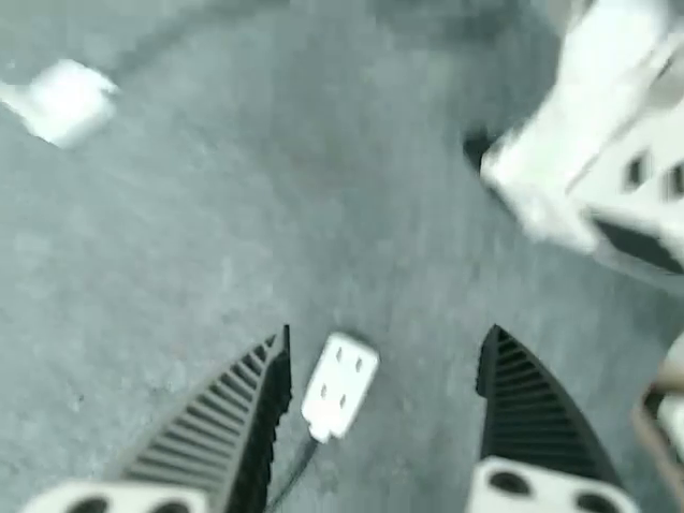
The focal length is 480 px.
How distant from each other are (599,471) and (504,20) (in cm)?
29.3

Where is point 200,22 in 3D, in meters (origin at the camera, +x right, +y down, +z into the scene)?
(-0.097, -0.160, 0.332)

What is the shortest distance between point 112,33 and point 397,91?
207 mm

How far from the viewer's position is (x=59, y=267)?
0.33 m

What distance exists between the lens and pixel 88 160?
33.8 cm

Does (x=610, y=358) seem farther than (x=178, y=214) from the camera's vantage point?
No

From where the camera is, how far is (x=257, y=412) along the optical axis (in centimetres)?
9.3

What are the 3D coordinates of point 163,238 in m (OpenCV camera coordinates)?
(-0.120, -0.012, 0.325)

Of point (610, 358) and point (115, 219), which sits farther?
point (115, 219)

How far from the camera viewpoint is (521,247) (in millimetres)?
290

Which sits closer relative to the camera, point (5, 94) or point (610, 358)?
point (610, 358)

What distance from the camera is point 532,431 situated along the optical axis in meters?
0.09

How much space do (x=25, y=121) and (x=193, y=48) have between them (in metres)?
0.14

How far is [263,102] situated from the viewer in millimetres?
322

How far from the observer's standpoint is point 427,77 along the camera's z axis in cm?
30.7

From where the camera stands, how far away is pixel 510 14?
0.989ft

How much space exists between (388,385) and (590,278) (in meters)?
0.13

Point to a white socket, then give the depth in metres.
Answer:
(339, 385), 0.287 metres
